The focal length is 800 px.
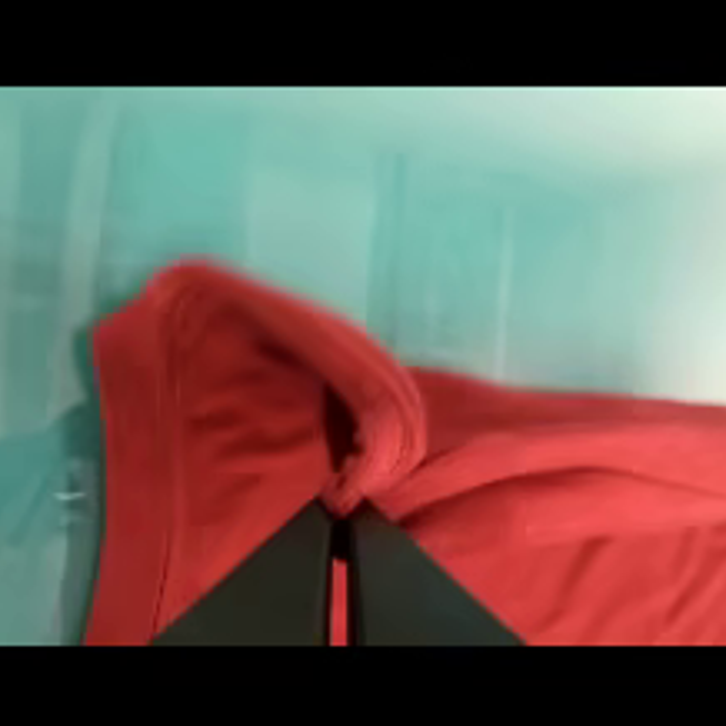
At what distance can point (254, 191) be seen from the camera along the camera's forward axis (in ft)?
1.012

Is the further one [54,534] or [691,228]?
[691,228]

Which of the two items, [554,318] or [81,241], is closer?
[81,241]

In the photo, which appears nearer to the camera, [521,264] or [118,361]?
[118,361]

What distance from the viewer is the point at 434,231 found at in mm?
352

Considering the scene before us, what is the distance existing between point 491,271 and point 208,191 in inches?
5.41

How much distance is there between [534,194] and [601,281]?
0.058 metres

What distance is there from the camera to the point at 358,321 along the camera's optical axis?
33.0 centimetres

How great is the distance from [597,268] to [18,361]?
0.275 meters

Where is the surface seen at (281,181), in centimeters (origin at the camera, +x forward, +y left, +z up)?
(31.4, 3.2, 7.1)

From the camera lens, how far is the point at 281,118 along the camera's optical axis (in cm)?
31.5

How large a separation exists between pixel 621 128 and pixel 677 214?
5.8 cm

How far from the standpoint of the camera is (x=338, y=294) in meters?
0.326

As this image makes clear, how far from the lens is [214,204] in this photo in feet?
0.983

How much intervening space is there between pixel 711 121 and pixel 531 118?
5.19 inches

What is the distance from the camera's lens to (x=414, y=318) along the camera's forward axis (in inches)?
13.59

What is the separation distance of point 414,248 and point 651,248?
150 millimetres

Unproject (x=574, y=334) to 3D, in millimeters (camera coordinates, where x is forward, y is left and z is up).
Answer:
(394, -103, 14)

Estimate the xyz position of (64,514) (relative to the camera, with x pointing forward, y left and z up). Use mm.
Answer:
(264, 100, -51)

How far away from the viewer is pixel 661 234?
42.8 centimetres

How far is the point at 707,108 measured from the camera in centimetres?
44.9
